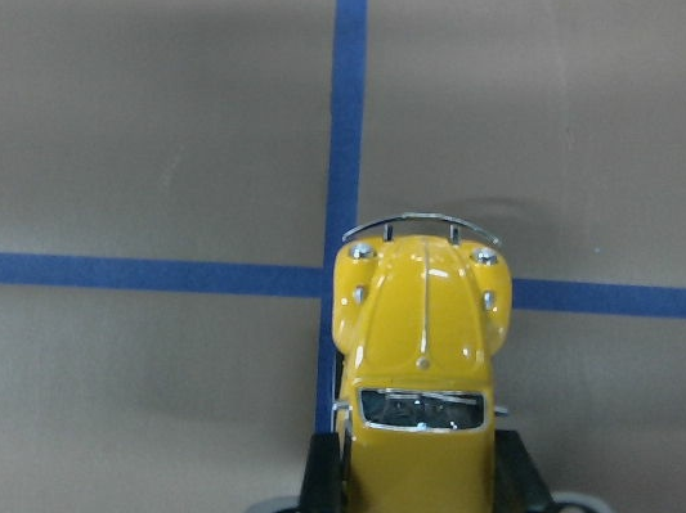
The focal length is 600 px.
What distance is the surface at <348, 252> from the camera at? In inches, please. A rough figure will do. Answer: Maybe 6 inches.
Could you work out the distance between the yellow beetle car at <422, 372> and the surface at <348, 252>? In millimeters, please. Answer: Estimated: 38 millimeters.
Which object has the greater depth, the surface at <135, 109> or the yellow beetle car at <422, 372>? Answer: The surface at <135, 109> lies farther out.
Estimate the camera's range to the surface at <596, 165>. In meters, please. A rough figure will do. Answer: 0.19 meters, roughly.
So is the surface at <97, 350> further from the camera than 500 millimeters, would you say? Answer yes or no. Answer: no
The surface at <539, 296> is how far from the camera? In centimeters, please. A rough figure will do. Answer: It's about 19 centimeters away.
